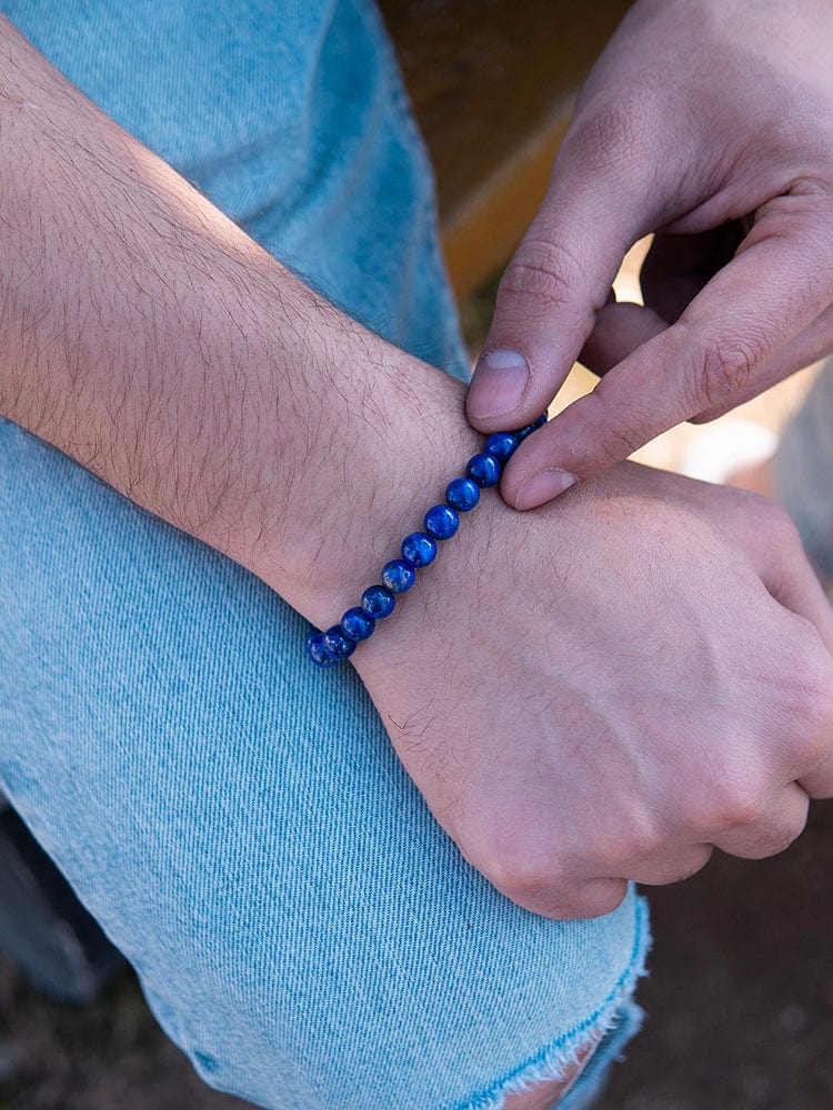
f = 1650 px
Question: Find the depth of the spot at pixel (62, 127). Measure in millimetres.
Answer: 312 millimetres

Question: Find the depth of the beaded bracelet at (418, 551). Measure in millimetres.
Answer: 318 millimetres

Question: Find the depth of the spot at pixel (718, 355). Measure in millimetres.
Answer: 321 millimetres

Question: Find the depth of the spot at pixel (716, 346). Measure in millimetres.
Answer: 321 millimetres

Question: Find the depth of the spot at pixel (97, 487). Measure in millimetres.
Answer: 336 millimetres

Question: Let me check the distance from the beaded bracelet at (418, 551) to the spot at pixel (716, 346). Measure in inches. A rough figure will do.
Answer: 3 inches

